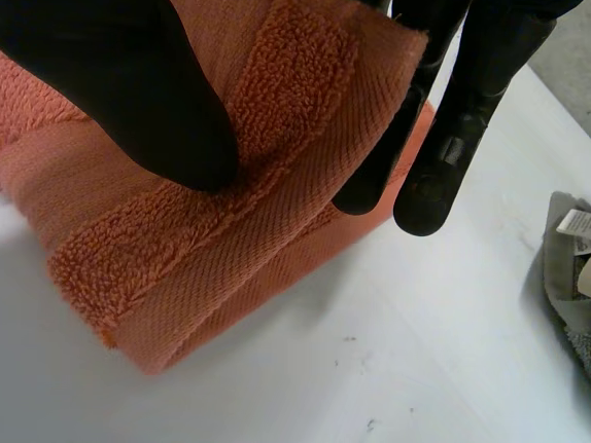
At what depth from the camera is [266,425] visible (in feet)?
0.453

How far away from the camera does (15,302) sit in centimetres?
11.8

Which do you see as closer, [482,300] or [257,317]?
[257,317]

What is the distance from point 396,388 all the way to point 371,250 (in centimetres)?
6.6

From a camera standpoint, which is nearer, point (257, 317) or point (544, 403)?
point (257, 317)

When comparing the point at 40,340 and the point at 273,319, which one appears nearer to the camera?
the point at 40,340

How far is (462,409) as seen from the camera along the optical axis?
7.36 inches

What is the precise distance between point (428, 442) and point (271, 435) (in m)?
0.074

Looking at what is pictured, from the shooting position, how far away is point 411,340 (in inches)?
7.54

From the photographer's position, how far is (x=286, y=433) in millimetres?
140

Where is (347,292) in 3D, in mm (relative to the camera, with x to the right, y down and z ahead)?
(24, 32, 185)

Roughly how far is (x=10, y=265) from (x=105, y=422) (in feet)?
0.180

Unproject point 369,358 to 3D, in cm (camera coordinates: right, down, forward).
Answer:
(3.2, 5.9, 17.4)

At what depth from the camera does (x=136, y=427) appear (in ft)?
0.389

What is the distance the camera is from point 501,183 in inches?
12.76

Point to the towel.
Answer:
[178, 258]

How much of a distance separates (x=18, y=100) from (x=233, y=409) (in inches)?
4.79

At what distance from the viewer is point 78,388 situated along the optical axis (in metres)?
0.116
